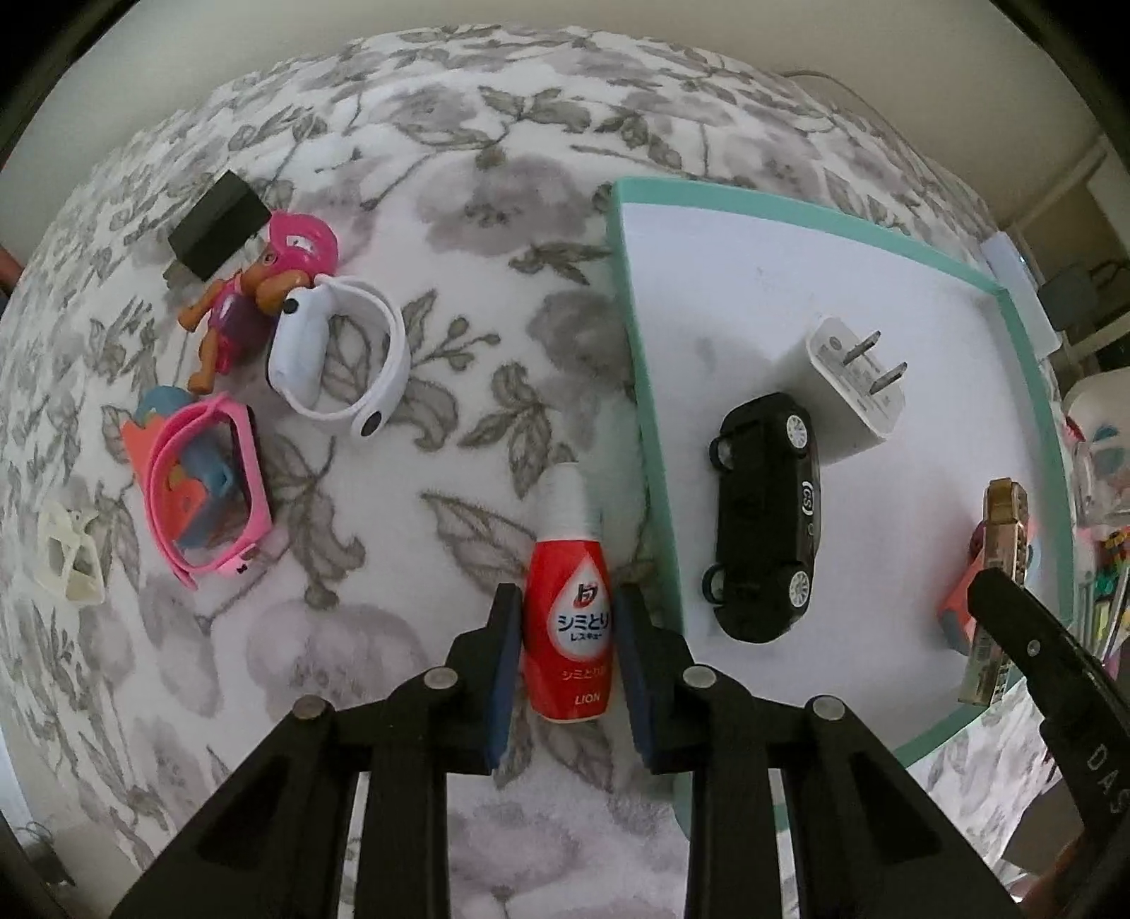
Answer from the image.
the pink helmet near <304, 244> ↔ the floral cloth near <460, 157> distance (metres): 0.083
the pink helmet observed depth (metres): 0.120
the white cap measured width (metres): 0.016
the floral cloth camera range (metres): 0.151
